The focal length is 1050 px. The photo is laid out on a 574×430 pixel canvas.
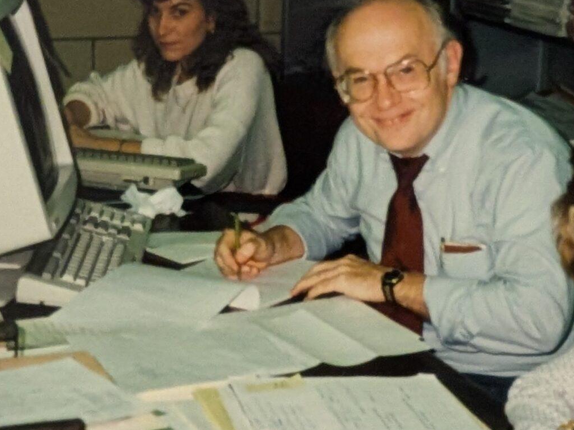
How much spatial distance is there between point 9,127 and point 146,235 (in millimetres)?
421

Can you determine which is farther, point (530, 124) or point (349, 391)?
point (530, 124)

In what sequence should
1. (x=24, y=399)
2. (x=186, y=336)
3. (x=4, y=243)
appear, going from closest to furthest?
1. (x=24, y=399)
2. (x=186, y=336)
3. (x=4, y=243)

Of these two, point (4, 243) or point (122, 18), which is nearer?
point (4, 243)

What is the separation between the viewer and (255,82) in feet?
10.1

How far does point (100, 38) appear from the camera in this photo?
11.5 feet

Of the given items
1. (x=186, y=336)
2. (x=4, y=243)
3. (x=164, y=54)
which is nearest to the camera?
(x=186, y=336)

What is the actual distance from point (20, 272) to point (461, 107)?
0.86 meters

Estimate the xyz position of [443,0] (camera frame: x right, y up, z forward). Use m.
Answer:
(0.51, 0.70, 3.40)

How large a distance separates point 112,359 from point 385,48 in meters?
0.79

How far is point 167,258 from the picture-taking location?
195 centimetres

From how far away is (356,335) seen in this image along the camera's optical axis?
157 cm

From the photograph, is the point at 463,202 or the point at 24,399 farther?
the point at 463,202

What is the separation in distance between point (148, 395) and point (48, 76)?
1.00 meters

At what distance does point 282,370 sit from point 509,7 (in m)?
1.98

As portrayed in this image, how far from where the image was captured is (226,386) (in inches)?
52.8

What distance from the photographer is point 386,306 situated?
5.75ft

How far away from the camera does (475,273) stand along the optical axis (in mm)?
1907

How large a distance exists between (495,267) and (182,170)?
32.9 inches

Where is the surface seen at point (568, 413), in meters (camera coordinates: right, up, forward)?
(0.36, -0.25, 1.35)

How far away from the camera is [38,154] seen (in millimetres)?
1894

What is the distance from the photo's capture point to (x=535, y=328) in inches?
69.0

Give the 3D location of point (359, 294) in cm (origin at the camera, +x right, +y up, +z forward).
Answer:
(12, -13, 175)
